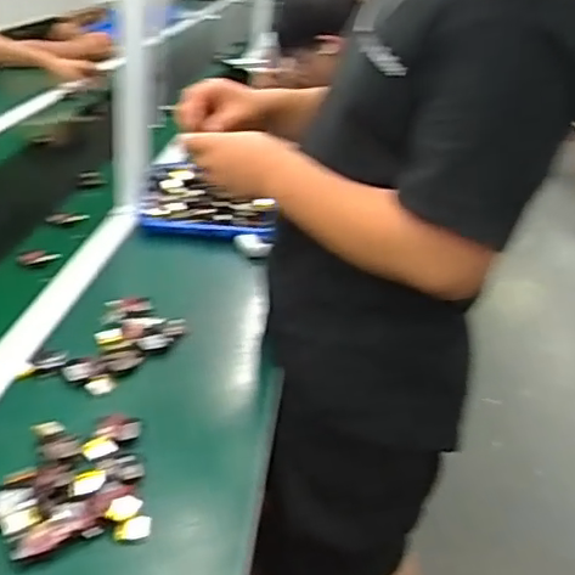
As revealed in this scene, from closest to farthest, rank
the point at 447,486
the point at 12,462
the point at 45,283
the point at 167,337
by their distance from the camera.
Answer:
the point at 12,462, the point at 167,337, the point at 45,283, the point at 447,486

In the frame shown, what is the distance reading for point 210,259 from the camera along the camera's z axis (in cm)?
111.0

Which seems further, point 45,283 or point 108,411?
point 45,283

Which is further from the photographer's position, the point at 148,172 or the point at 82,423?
the point at 148,172

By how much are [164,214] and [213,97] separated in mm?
378

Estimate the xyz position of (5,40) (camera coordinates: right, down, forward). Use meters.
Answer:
(-0.723, -0.633, 1.792)

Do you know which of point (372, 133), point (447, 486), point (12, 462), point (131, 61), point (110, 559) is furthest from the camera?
point (447, 486)

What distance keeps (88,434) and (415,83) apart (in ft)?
1.553

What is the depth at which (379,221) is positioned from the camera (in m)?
0.682

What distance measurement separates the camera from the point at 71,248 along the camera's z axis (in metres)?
1.092

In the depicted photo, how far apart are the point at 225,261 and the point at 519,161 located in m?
0.547

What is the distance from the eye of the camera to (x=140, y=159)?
3.995 ft

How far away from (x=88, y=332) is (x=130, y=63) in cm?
50.4

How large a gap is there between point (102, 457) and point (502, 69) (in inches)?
20.54

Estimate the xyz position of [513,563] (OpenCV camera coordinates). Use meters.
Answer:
(0.502, 0.611, 1.618)

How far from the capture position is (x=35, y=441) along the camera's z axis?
0.708m

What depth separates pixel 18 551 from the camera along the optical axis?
589 millimetres

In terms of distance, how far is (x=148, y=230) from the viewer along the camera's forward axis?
1.158m

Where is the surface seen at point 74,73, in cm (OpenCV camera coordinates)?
(-57.0, -57.4, 187.7)

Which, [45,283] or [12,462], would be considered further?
[45,283]

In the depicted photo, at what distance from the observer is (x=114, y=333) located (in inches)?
34.75

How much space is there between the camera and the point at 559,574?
1.625 m

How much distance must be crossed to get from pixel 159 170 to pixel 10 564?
0.803 metres
